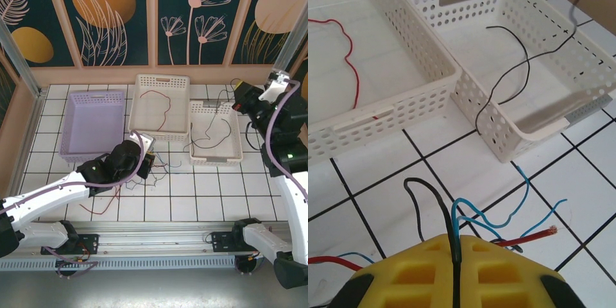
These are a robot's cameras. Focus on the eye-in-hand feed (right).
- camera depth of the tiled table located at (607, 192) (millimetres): 349
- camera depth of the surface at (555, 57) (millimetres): 434
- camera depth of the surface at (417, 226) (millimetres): 289
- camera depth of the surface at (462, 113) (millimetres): 378
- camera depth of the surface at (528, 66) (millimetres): 433
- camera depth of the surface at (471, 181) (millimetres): 327
